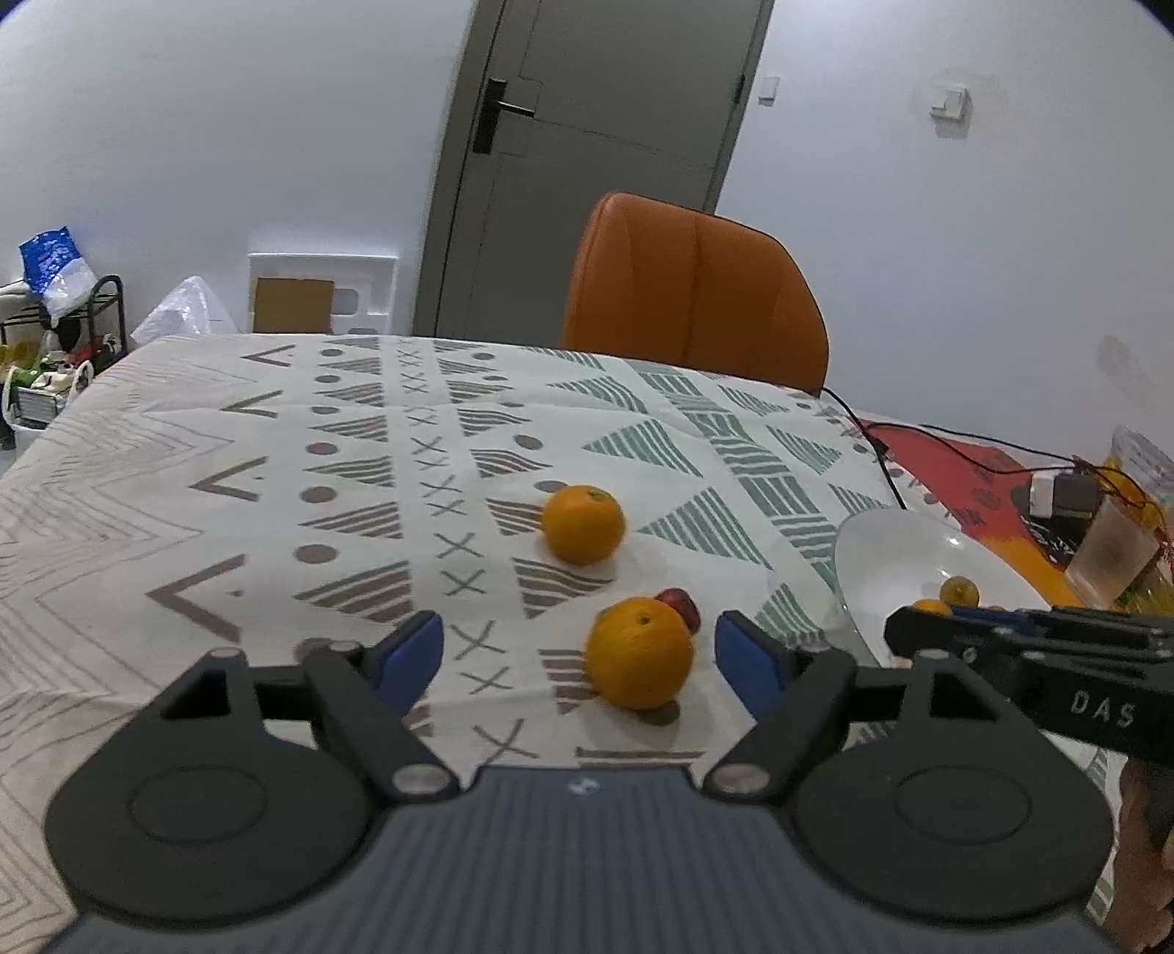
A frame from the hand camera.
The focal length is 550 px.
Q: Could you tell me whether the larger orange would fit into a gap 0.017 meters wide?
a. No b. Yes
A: a
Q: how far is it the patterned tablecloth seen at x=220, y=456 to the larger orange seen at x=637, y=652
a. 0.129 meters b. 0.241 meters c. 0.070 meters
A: b
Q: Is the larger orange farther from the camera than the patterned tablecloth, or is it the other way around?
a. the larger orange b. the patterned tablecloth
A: b
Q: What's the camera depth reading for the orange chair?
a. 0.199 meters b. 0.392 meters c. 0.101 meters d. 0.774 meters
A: d
